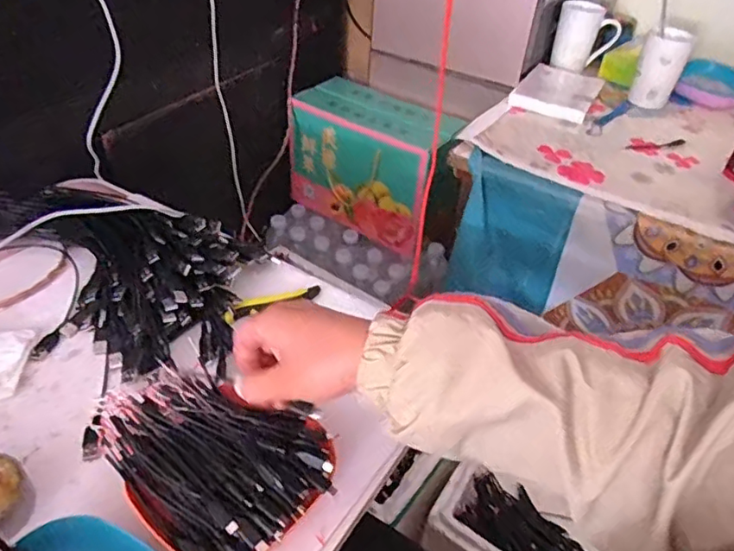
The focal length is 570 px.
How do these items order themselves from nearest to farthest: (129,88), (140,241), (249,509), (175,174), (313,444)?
(249,509)
(313,444)
(140,241)
(129,88)
(175,174)

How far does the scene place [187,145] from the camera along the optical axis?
93.5cm

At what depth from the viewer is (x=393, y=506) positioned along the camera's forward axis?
2.473 feet

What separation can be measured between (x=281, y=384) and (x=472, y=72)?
82.2 cm

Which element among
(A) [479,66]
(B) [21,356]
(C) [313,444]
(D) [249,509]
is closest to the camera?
(D) [249,509]

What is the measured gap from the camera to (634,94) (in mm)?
981

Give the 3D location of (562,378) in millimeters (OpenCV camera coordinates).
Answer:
(114, 60, 335)

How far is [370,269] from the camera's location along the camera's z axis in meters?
1.146

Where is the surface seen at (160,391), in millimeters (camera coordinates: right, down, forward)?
(-165, 92, 456)

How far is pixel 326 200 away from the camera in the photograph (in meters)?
1.185

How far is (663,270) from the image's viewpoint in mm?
750

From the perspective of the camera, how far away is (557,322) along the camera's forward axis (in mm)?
906

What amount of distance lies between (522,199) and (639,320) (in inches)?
9.28

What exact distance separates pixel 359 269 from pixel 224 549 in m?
0.736

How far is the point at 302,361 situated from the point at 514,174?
53.5 cm

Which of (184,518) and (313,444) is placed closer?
(184,518)

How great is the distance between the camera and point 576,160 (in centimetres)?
84.3

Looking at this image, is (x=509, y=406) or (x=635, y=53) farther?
(x=635, y=53)

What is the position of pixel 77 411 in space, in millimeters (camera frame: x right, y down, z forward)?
(-253, 119, 500)

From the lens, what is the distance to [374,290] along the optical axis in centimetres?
108.8

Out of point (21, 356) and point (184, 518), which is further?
point (21, 356)

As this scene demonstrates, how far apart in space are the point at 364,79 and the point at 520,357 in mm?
947

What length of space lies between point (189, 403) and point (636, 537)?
32.6 centimetres
